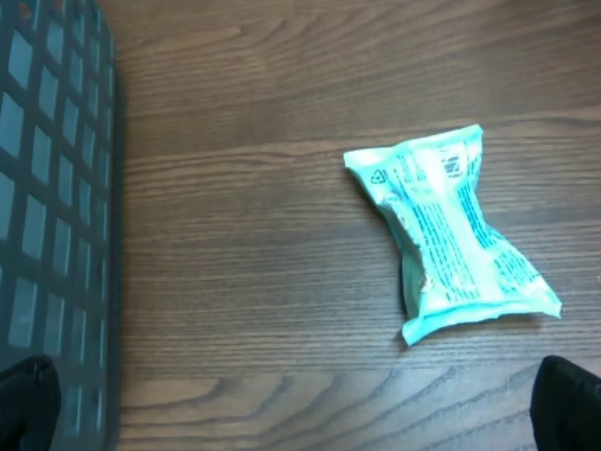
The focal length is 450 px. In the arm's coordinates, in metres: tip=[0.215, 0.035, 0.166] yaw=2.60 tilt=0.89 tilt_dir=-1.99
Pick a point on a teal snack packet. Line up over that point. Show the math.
Teal snack packet: pixel (472, 281)
Spot straight below the gripper: (329, 408)
Error right in the image ~ 0.078 m
Error up in the image ~ 0.061 m
Image right, in the arm's axes = (cos(yaw), sin(yaw)) = (cos(2.60), sin(2.60)) = (-0.857, 0.516)
Image up, in the arm's axes = (-sin(yaw), cos(yaw)) = (-0.516, -0.857)
Move = error right * image right + error up * image up = 0.078 * (-0.857, 0.516) + 0.061 * (-0.516, -0.857) = (-0.098, -0.012) m
Target = tip + move = (0.215, 0.035) + (-0.098, -0.012) = (0.117, 0.023) m
Length of the move = sqrt((-0.098)**2 + (-0.012)**2) = 0.099 m
Already lined up (within 0.02 m)? 0.099 >= 0.02, so no
